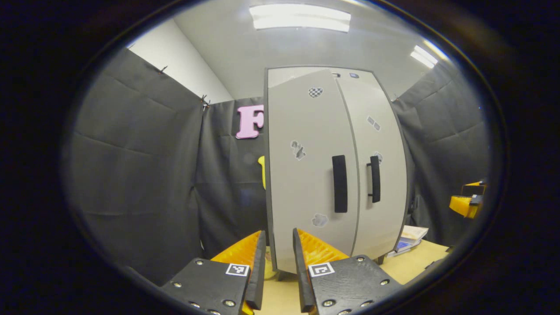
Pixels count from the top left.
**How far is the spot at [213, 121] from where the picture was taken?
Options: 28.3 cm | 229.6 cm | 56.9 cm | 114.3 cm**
114.3 cm

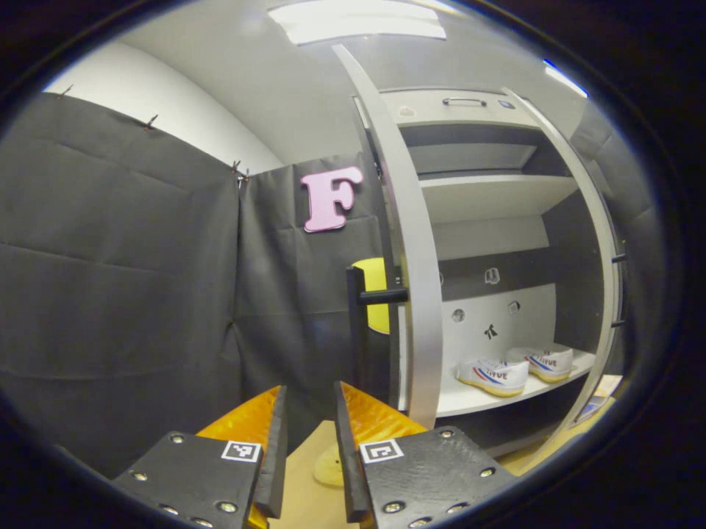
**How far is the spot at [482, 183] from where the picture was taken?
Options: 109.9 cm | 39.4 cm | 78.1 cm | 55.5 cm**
39.4 cm

